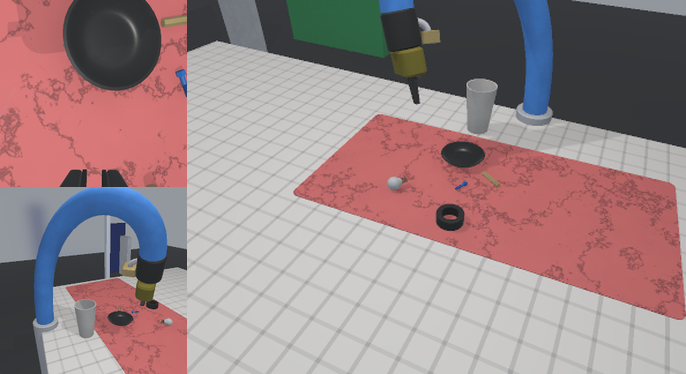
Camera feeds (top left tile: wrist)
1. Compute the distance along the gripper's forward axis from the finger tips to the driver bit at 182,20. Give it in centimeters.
Something like 16.2 cm.
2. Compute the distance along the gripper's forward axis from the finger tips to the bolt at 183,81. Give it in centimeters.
Something like 15.8 cm.
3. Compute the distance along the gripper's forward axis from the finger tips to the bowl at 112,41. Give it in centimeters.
Something like 13.9 cm.
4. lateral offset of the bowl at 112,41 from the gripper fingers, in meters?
Just about 0.016 m right.
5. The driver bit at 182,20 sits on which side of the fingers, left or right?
I'd say right.
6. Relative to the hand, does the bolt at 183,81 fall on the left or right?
right
